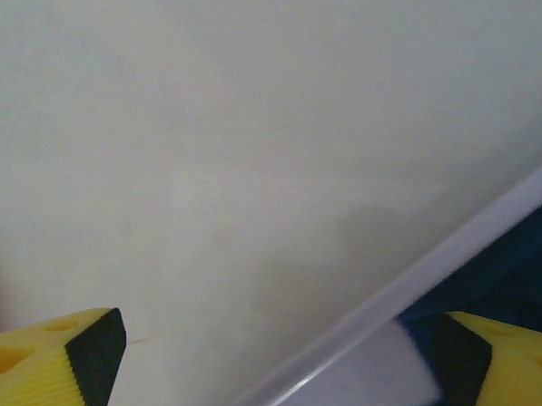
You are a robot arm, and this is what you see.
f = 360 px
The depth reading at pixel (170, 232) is 186 mm.
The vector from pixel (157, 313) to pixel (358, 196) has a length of 118 mm.
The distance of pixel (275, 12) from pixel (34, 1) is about 159 mm.
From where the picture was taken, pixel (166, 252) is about 186 mm away.
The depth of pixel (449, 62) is 158 mm.
